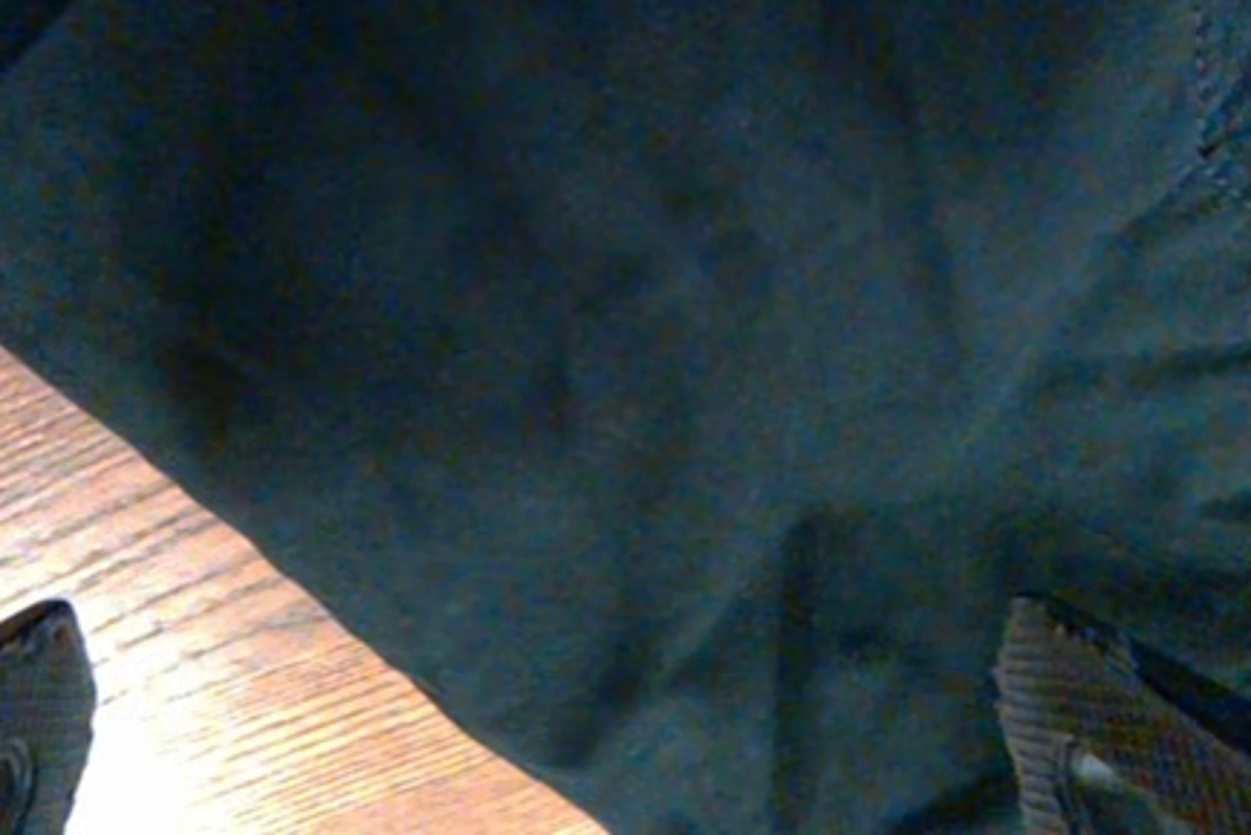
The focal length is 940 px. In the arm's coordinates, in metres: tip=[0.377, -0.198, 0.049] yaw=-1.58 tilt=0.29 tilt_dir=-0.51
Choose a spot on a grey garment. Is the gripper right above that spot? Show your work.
Grey garment: pixel (726, 215)
Going straight down, the gripper lands at: (499, 469)
Offset right in the picture ≈ 0.036 m
Offset up in the picture ≈ 0.039 m
Picture right, in the arm's axes = (cos(yaw), sin(yaw)) = (cos(-1.58), sin(-1.58)) = (-0.009, -1.000)
Picture up, in the arm's axes = (-sin(yaw), cos(yaw)) = (1.000, -0.009)
Move = offset right × picture right + offset up × picture up = 0.036 × (-0.009, -1.000) + 0.039 × (1.000, -0.009) = (0.039, -0.036) m
Goal = tip + move = (0.377, -0.198) + (0.039, -0.036) = (0.416, -0.234) m
Distance to move = √(0.039² + (-0.036)²) = 0.053 m
Lined up (within 0.02 m)? 0.053 ≥ 0.02, so no
